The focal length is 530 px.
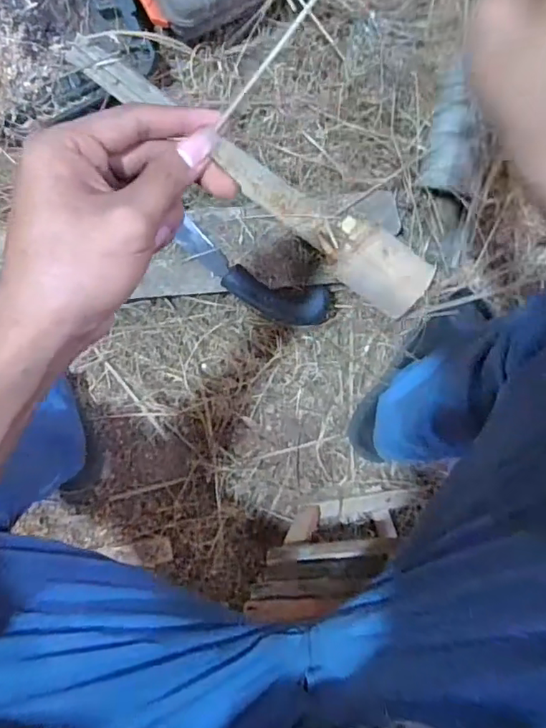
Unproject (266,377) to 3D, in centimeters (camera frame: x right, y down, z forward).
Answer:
(-1.3, 0.9, 79.6)

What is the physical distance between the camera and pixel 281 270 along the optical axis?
2.300ft

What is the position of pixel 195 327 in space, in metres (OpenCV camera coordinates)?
(-0.115, -0.062, 0.762)

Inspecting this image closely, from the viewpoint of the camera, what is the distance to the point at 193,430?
0.797 m

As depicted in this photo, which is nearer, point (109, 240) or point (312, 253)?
point (109, 240)

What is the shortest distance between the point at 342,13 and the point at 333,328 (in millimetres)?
455

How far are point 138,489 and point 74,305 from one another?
2.132 ft

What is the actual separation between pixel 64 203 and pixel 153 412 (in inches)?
23.26

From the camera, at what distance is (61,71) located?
2.263 feet

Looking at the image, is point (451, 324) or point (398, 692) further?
point (451, 324)

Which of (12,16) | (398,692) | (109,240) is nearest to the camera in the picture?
(109,240)

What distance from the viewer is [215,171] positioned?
24.5 centimetres

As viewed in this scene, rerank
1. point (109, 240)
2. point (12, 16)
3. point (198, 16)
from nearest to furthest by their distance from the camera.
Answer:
point (109, 240) → point (198, 16) → point (12, 16)

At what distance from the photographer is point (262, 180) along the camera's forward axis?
2.236 ft

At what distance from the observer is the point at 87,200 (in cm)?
21.3

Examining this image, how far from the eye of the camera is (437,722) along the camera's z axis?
43.8 cm

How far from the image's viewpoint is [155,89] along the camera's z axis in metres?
0.658

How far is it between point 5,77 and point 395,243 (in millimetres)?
619

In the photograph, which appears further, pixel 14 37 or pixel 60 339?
pixel 14 37

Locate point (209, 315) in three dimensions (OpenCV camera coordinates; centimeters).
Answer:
(-9.5, -7.8, 75.7)

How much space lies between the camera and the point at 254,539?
2.710 ft

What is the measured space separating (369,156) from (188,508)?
22.74 inches

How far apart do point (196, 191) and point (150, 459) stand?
0.406 metres
